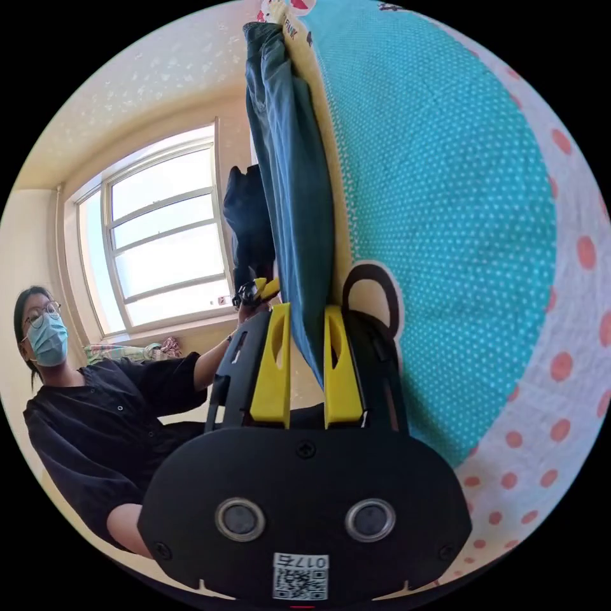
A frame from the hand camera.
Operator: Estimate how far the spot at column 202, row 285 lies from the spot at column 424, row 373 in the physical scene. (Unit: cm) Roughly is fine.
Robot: 171 cm
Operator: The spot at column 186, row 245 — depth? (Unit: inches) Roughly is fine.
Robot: 50 in
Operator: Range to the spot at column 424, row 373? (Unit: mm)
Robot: 64 mm
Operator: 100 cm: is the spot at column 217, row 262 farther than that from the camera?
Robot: yep
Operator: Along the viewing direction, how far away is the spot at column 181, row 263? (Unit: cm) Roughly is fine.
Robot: 131 cm
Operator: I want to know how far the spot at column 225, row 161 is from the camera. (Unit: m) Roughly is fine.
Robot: 0.94 m
